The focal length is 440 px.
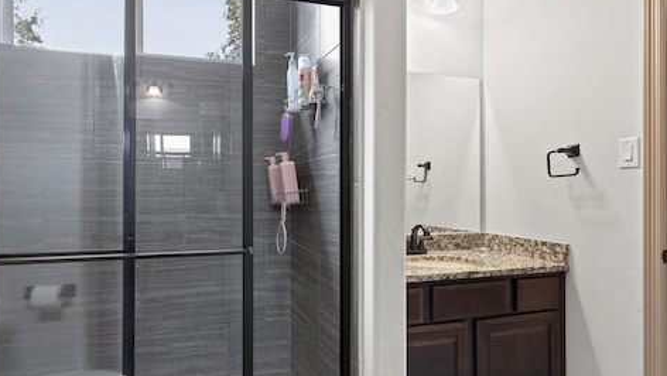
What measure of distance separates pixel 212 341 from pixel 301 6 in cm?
164

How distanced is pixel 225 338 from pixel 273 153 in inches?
37.2

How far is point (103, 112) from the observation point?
5.96 ft

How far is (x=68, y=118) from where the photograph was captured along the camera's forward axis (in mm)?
1797

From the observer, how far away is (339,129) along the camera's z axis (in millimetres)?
1718

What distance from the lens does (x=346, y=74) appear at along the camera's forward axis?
5.53 ft

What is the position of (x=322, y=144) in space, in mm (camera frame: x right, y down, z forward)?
(-51, -188, 1918)

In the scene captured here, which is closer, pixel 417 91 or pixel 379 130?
pixel 379 130

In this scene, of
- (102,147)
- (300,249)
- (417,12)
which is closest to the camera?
(102,147)

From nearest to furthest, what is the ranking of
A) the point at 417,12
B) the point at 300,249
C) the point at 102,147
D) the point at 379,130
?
the point at 379,130 → the point at 102,147 → the point at 300,249 → the point at 417,12

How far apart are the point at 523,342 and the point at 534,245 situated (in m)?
0.57

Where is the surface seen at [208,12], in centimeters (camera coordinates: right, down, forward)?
(-55, -76, 187)

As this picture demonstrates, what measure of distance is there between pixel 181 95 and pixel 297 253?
97 cm

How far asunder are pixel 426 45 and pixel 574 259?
144 cm

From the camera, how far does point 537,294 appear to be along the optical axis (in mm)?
2234

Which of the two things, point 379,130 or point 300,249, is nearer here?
point 379,130

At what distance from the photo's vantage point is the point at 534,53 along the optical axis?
8.22 feet

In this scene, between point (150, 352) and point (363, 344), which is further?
point (150, 352)

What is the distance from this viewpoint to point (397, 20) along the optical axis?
61.3 inches

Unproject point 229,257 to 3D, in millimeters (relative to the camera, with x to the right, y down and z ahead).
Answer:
(-452, 303, 1857)

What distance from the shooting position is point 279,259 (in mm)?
2382

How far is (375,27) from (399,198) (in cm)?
60

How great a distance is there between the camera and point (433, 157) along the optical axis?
8.97ft
